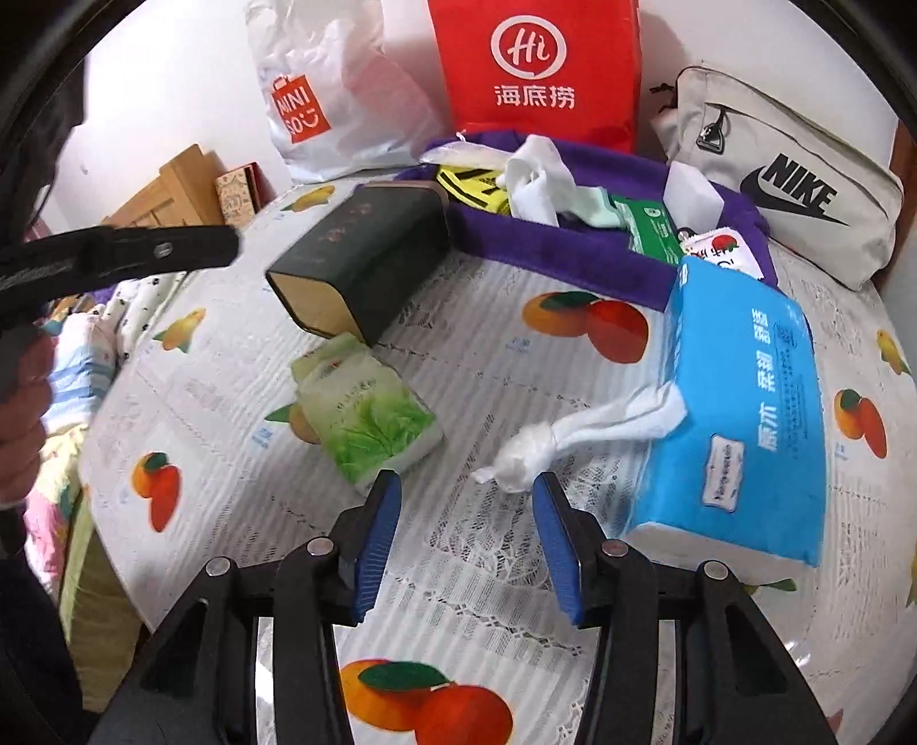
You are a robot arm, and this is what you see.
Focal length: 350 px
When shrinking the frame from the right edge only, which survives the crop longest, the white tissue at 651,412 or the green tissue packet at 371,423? the green tissue packet
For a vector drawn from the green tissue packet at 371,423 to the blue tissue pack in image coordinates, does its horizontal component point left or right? right
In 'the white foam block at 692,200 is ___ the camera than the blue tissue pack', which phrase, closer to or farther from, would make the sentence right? farther from
